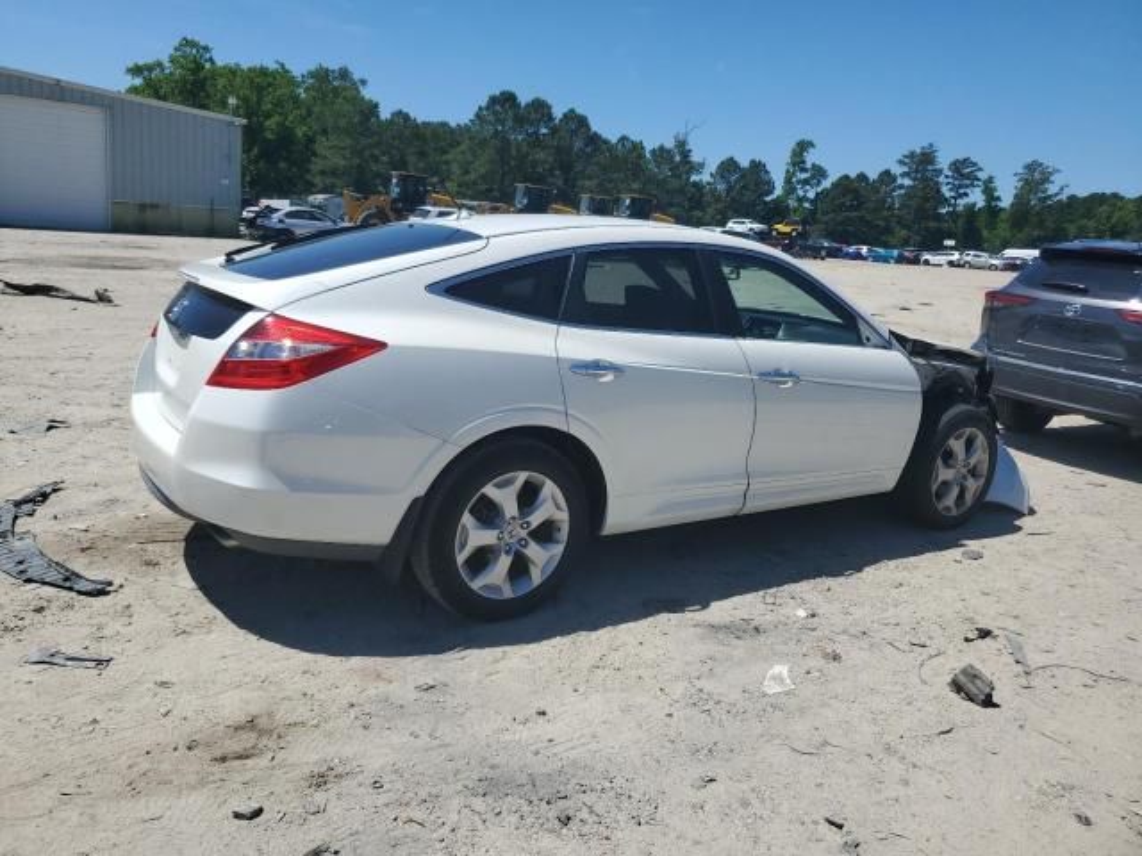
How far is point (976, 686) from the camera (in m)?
3.64
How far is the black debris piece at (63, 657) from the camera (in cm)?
331.2
